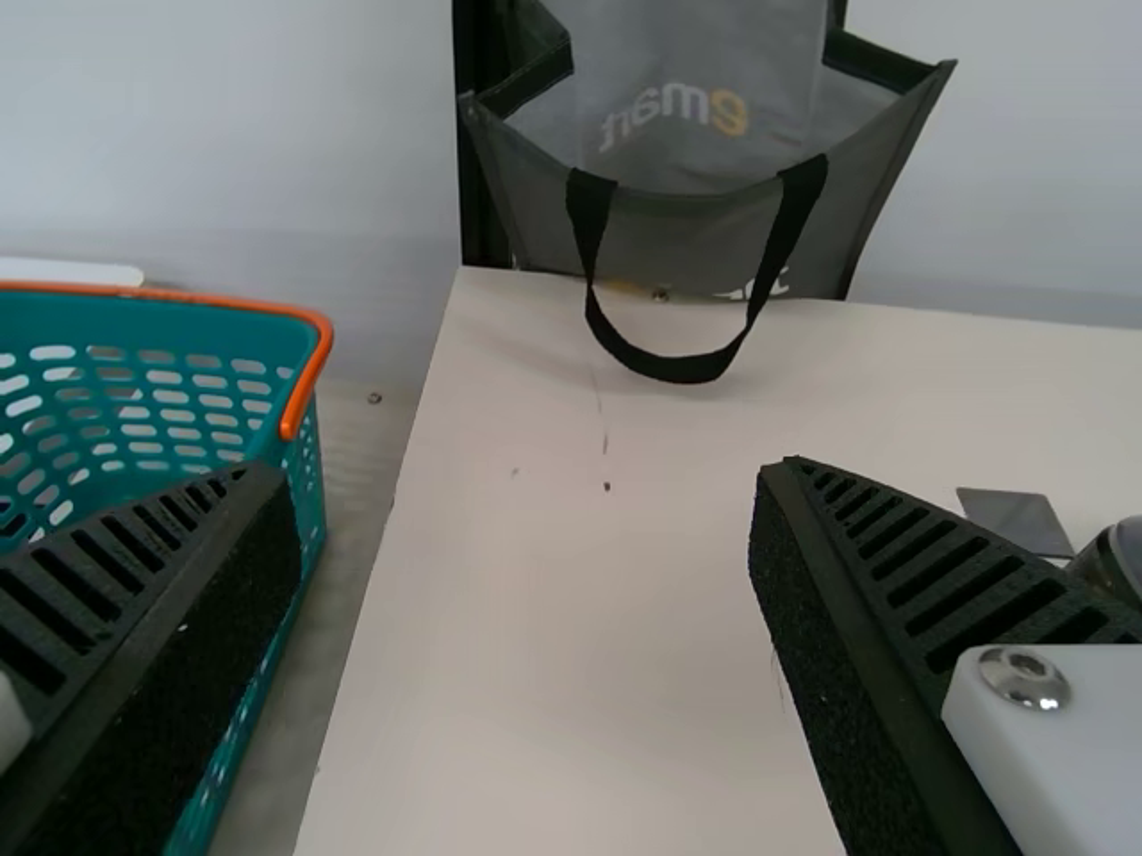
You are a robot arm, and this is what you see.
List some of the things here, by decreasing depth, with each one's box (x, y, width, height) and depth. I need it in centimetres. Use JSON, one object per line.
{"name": "gray shopping bag", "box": [460, 0, 495, 383], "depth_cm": 63.2}
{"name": "teal plastic basket", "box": [0, 282, 332, 574], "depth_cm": 51.1}

